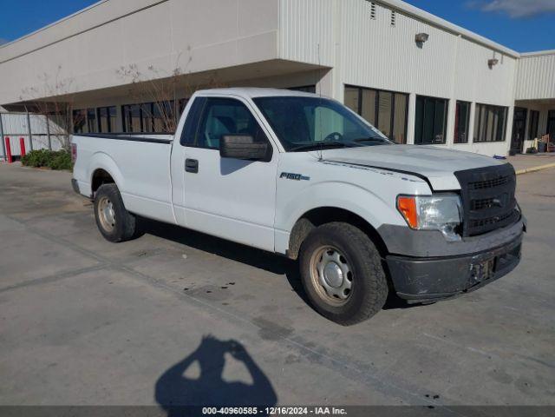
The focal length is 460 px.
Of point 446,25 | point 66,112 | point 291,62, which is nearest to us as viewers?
point 291,62

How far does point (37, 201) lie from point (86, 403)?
30.5ft

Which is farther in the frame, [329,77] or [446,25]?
[446,25]

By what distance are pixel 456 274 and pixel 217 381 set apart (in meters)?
1.91

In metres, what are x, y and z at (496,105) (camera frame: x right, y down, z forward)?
(12.36, -5.80, 25.77)

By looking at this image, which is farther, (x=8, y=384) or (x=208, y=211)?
(x=208, y=211)

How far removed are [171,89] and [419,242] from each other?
1558 centimetres

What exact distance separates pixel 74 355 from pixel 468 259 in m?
3.09

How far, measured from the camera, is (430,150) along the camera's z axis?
14.8 ft

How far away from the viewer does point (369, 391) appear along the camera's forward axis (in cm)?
304

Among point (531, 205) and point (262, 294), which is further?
point (531, 205)

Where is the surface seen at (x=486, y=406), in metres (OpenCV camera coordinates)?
(1.32, 1.25, 2.88)

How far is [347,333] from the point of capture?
12.7ft

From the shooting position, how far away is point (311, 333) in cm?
386

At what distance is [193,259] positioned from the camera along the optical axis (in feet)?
19.5

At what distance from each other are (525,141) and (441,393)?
32.4m

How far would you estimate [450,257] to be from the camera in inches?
134

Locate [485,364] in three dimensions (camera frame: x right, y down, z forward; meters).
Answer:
(1.54, 1.15, 3.38)

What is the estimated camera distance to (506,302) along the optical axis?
4520 millimetres

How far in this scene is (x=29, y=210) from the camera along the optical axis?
9.64 metres

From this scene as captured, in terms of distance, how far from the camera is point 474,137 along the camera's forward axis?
2411 centimetres

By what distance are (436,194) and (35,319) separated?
3.65 m

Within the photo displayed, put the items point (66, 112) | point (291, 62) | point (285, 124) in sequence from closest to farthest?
point (285, 124) → point (291, 62) → point (66, 112)
